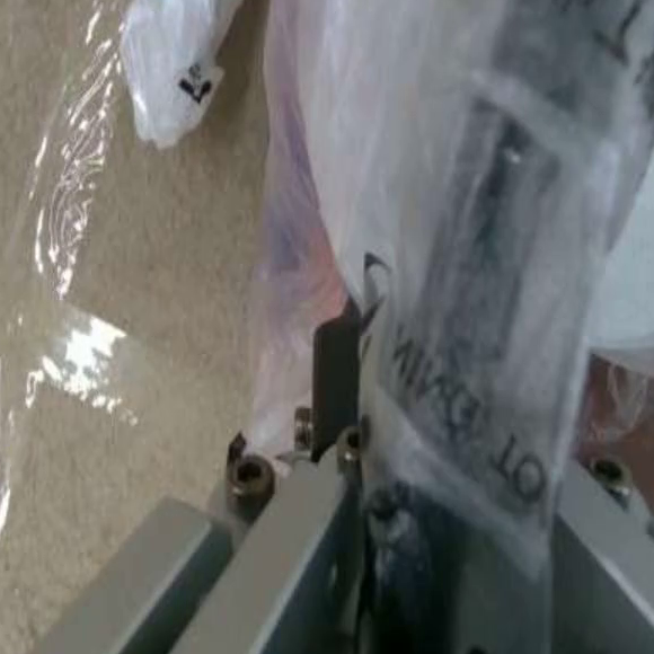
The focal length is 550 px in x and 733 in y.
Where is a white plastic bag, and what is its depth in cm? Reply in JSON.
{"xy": [178, 17], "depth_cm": 27.4}
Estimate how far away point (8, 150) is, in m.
0.330
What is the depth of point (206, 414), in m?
0.350
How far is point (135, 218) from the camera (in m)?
0.337
